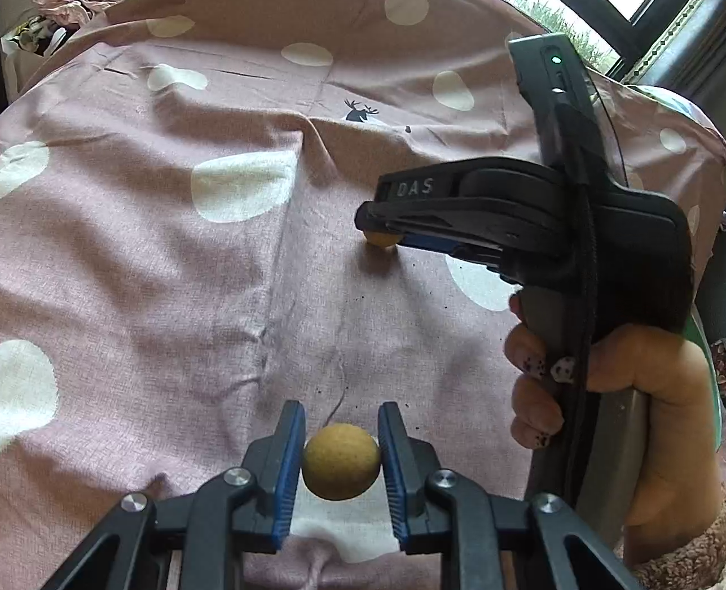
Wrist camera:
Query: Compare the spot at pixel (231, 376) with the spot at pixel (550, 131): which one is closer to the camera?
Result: the spot at pixel (550, 131)
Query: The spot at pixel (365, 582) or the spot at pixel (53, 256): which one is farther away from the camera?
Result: the spot at pixel (53, 256)
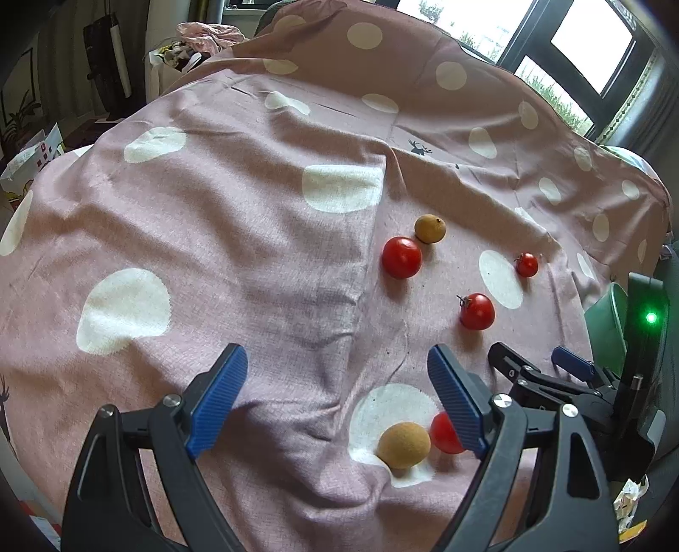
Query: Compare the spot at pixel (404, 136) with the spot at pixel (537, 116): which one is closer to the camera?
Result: the spot at pixel (404, 136)
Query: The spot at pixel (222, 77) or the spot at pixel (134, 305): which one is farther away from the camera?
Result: the spot at pixel (222, 77)
